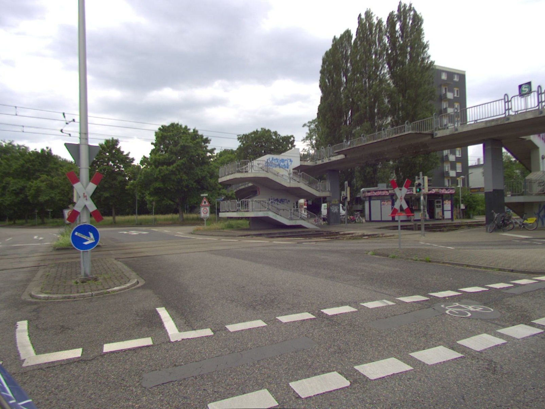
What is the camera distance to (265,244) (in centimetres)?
1708

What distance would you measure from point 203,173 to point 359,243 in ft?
105

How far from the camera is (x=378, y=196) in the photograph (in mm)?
34127

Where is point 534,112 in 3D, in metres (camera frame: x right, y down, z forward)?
(12.35, -4.19, 16.21)

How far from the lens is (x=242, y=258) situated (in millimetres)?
10822

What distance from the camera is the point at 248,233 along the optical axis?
23.6 m

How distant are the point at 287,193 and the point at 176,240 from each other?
1183 centimetres

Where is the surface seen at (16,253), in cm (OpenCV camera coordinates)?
(-1168, 218, 1528)

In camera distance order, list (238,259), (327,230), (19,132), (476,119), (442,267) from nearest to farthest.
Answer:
1. (442,267)
2. (238,259)
3. (19,132)
4. (476,119)
5. (327,230)

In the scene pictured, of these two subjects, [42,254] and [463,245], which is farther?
[42,254]

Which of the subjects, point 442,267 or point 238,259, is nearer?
point 442,267

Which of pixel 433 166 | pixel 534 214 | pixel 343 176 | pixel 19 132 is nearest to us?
pixel 19 132

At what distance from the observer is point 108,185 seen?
153 feet

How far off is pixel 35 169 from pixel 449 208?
65155 mm

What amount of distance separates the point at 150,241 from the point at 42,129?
7.80 m

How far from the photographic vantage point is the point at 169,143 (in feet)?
161

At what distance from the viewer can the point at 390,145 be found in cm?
2353

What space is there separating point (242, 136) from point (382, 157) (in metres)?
35.0

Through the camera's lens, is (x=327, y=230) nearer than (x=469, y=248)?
No

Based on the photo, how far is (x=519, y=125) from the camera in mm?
17702

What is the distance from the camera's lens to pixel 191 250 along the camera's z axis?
1491 centimetres

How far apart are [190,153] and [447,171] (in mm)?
50073

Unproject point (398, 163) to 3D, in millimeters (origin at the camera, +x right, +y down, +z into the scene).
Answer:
(20474, -6485, 55771)
